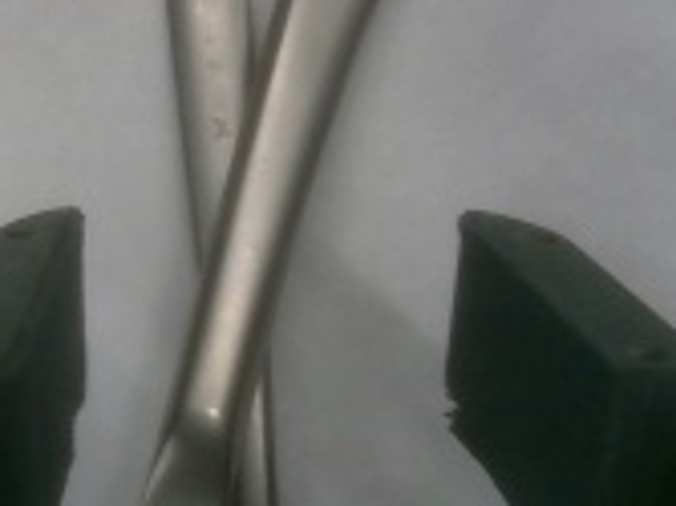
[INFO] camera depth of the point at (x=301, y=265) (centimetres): 13.6
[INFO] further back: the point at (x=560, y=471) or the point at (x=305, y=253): point at (x=305, y=253)
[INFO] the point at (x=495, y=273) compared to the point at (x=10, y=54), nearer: point at (x=495, y=273)
